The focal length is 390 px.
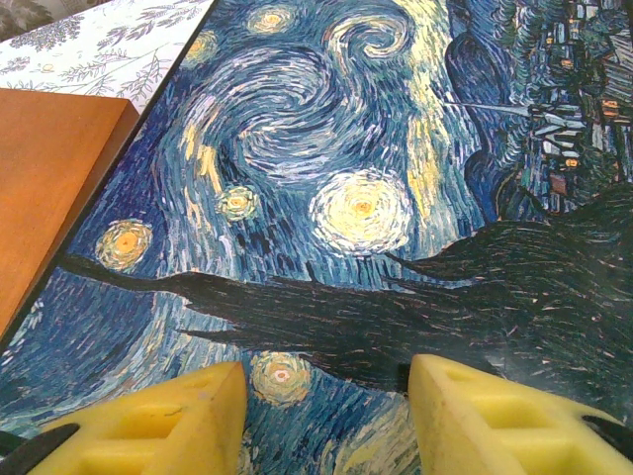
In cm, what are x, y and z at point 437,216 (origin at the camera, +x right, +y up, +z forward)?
(3.6, 0.7, 11.7)

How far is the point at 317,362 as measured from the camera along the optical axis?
9.9cm

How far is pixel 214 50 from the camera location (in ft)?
0.564

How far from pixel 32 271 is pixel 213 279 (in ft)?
0.457

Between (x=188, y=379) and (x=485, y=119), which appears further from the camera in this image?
(x=485, y=119)

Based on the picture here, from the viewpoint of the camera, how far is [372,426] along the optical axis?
92 mm

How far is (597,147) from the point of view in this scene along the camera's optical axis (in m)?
0.125

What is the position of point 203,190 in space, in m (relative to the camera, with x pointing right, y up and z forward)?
(-0.040, 0.016, 0.131)

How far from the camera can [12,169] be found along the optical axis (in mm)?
223

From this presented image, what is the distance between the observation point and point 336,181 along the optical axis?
12.7cm

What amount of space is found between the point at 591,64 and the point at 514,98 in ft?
0.117

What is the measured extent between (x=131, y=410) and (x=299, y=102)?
4.64 inches

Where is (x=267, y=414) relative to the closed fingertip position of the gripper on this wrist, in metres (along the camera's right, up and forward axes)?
(-0.015, -0.009, 0.001)

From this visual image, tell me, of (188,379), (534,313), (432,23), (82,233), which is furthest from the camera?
(432,23)

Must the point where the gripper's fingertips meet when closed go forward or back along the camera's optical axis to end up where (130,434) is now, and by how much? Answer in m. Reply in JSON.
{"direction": "back", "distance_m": 0.025}

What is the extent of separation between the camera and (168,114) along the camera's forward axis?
15.2 cm

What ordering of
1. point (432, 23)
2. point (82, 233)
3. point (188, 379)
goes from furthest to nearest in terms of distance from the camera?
point (432, 23)
point (82, 233)
point (188, 379)

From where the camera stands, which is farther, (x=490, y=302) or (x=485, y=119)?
(x=485, y=119)

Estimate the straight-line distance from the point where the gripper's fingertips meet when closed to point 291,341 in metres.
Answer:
0.014

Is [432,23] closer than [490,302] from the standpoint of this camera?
No

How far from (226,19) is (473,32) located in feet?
0.374

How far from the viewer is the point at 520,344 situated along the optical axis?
0.319 feet

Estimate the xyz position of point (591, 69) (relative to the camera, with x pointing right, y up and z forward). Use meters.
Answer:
(0.102, 0.063, 0.143)

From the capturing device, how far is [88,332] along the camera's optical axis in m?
0.108

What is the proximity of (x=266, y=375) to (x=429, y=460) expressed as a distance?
0.043 metres

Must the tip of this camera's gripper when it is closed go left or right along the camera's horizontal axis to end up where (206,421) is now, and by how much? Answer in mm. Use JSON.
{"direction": "left", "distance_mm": 21}
